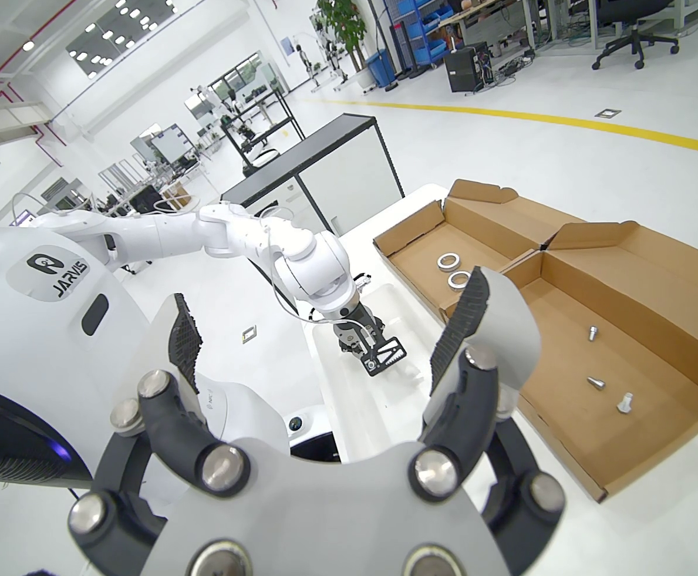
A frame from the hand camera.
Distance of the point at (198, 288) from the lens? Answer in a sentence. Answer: The distance between the lens and the point at (198, 288) is 3042 millimetres.
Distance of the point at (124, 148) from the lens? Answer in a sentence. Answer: The distance between the lens and the point at (124, 148) is 5119 millimetres.
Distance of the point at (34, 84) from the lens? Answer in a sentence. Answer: The distance between the lens and the point at (34, 84) is 4307 millimetres.
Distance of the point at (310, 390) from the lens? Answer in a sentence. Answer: The distance between the lens and the point at (310, 390) is 1481 millimetres.
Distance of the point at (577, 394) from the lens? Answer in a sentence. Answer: The distance between the lens and the point at (577, 394) is 408 millimetres.
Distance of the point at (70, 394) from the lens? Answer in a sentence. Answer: The distance between the lens and the point at (70, 394) is 279 millimetres.
